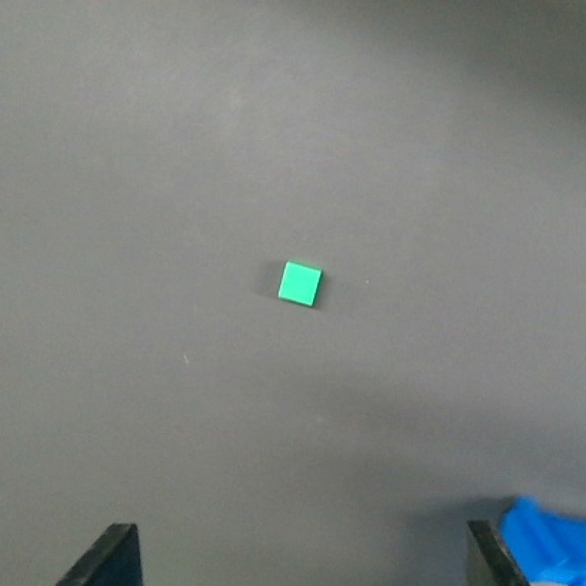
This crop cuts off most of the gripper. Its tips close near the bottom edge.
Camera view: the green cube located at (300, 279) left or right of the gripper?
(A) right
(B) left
B
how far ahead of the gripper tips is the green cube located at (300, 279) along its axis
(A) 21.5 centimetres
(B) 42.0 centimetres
B
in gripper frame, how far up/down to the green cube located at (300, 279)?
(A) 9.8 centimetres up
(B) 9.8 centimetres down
A
